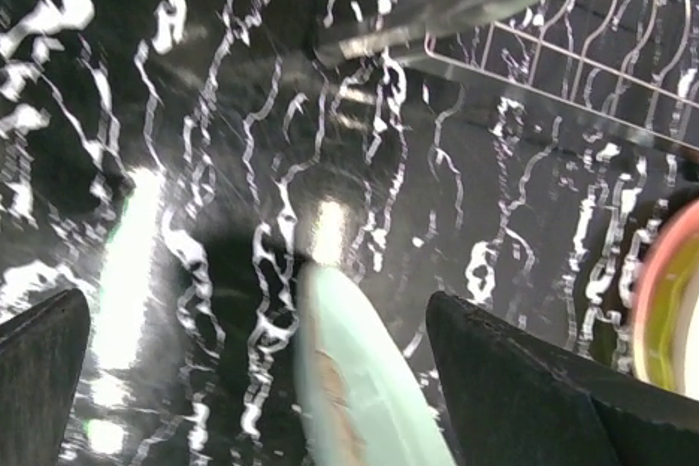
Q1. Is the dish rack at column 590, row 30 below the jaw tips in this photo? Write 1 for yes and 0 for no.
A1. 0

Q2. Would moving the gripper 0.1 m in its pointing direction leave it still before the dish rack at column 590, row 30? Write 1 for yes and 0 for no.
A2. 1

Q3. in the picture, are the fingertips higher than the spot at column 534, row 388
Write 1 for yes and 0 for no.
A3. 1

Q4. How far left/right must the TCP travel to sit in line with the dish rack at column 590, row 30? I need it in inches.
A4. 9.2 in to the right

